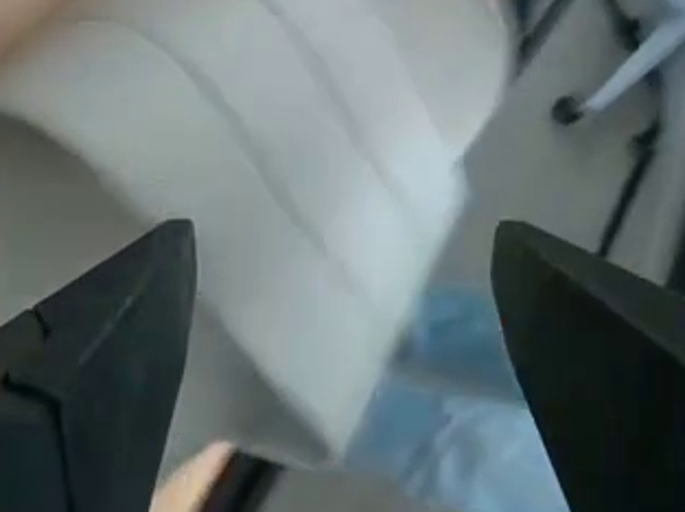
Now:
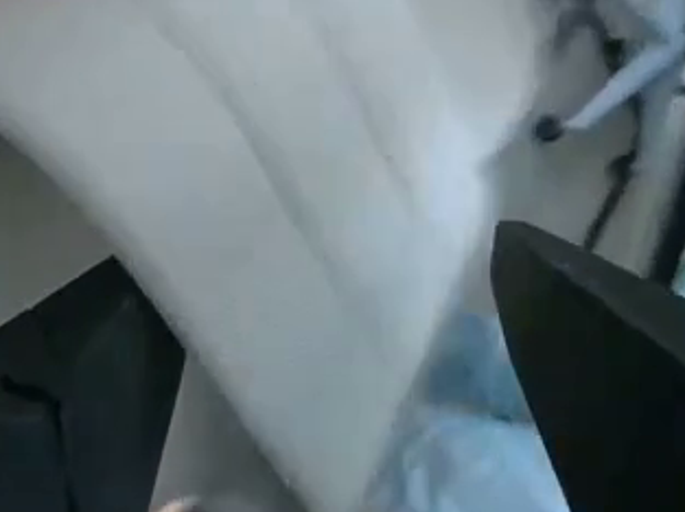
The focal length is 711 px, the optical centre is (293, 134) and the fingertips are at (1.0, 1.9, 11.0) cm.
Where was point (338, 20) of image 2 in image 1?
[325, 50]
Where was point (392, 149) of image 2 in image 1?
[377, 156]
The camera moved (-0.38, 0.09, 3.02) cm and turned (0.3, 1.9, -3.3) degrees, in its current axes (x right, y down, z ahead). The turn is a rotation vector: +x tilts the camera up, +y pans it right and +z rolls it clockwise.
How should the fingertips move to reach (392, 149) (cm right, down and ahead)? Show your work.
Same point in image 1: (377, 156)
Lens distortion: small
Without the rotation = (377, 156) rotated by (-0.3, -1.9, 3.3) degrees = (352, 164)
Shift in x = 352 - 392 = -40 px
Pixels from centre = 352 - 293 = 59 px
Depth = (focal length * move right - pixels from centre * move ahead) / shift = (711 * (-0.38) - 59 * 3.02) / (-40) = (-270.18 - 178.18) / (-40) = -448.36 / (-40) = 11.2 cm
Right of the camera = (x - centre x) * depth / focal length = (392 - 293) * 11.2 / 711 = 1.6 cm
Down from the camera = (y - centre y) * depth / focal length = (149 - 134) * 11.2 / 711 = 0.2 cm
Offset = (right, down, depth) - fingertips = (1.6, 0.2, 11.2) - (1.0, 1.9, 11.0) = (0.6, -1.7, 0.2) cm
Between the fingers? maybe
